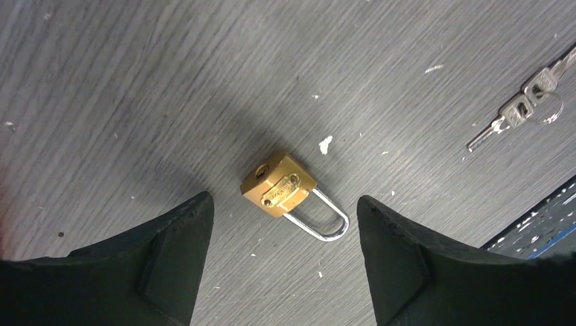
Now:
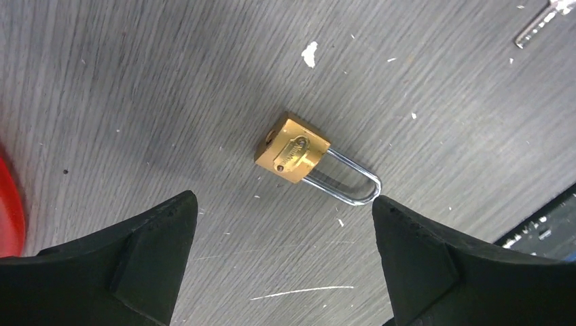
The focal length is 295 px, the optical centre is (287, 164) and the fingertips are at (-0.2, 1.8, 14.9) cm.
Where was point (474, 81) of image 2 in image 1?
[438, 170]
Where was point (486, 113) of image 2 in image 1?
[441, 193]
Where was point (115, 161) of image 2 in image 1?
[121, 224]
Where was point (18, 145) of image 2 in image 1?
[12, 208]
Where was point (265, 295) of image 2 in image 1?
out of view
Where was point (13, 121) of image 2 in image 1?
[15, 185]
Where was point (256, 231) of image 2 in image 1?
[245, 284]
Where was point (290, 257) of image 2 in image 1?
[270, 305]
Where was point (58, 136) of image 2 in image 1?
[64, 201]
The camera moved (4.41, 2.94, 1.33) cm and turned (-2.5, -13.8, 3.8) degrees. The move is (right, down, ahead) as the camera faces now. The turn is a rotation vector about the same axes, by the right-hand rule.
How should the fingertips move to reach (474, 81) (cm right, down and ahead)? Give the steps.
Match in image 1: (438, 170)
Lens distortion: small
With the camera's turn undone = (438, 170) rotated by (2.5, 13.8, -3.8) degrees = (542, 143)
Shift in x = 542 - 474 = 68 px
Pixels from centre = 542 - 287 = 255 px
Depth = (focal length · move right - pixels from centre · move ahead) / shift = (295 · 4.41 - 255 · 1.33) / 68 = (1300.95 - 339.15) / 68 = 961.8 / 68 = 14.1 cm
Right of the camera = (x - centre x) · depth / focal length = (474 - 287) · 14.1 / 295 = 8.9 cm
Down from the camera = (y - centre y) · depth / focal length = (81 - 164) · 14.1 / 295 = -4.0 cm
Offset = (right, down, depth) - fingertips = (8.9, -4.0, 14.1) - (-0.2, 1.8, 14.9) = (9.1, -5.8, -0.8) cm
Between the fingers? no
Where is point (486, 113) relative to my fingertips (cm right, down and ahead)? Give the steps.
Match in image 1: (441, 193)
Lens distortion: small
With the camera's turn undone = (441, 193) rotated by (2.5, 13.8, -3.8) degrees = (548, 169)
Shift in x = 548 - 486 = 62 px
Pixels from centre = 548 - 287 = 261 px
Depth = (focal length · move right - pixels from centre · move ahead) / shift = (295 · 4.41 - 261 · 1.33) / 62 = (1300.95 - 347.13) / 62 = 953.82 / 62 = 15.4 cm
Right of the camera = (x - centre x) · depth / focal length = (486 - 287) · 15.4 / 295 = 10.4 cm
Down from the camera = (y - centre y) · depth / focal length = (113 - 164) · 15.4 / 295 = -2.7 cm
Offset = (right, down, depth) - fingertips = (10.4, -2.7, 15.4) - (-0.2, 1.8, 14.9) = (10.6, -4.5, 0.5) cm
Between the fingers? no
